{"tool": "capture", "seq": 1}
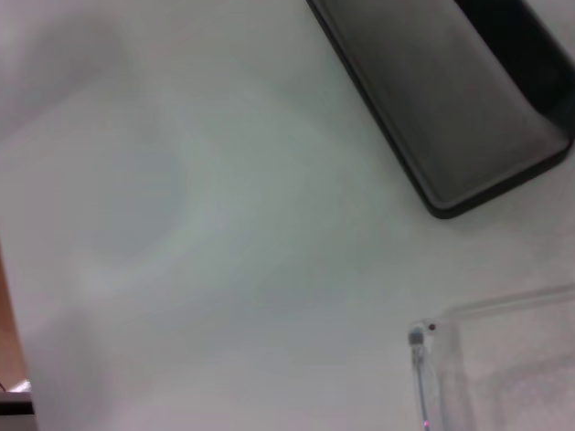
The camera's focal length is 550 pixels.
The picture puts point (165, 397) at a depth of 0.281 meters.
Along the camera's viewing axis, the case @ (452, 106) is 0.280 meters out.
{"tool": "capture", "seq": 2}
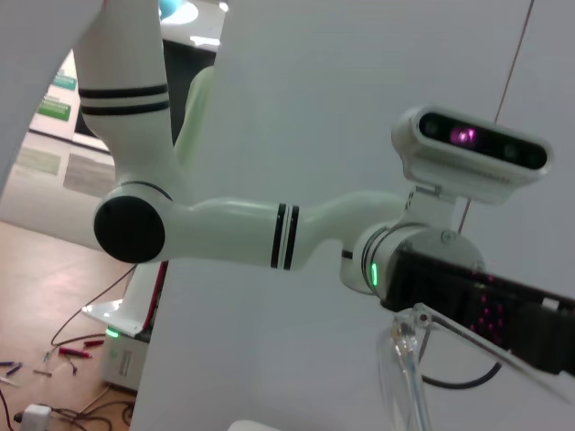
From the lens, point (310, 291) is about 0.747 meters away.
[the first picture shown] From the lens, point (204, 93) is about 0.329 meters away.
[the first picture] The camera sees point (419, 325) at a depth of 0.259 meters.
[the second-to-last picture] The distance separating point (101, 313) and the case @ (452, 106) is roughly 0.216 meters.
